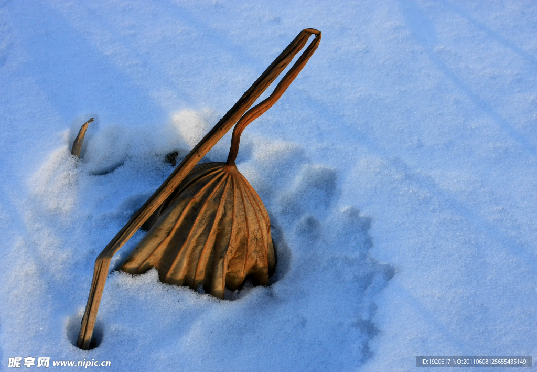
The real-world width of the small dried twig near (80, 139) is close to 1.1 centimeters.
Of the small dried twig near (80, 139) and the long curved stem near (184, 170), the camera is farther from the small dried twig.
Straight-line distance, the small dried twig near (80, 139) to the dry plant fragment in snow near (205, 209): 23.0 centimeters.
Out of the small dried twig near (80, 139) and the long curved stem near (184, 170), the one that is bigger in person is the long curved stem.
The estimate for the length of the dry plant fragment in snow near (205, 209) is 47.5 centimeters.
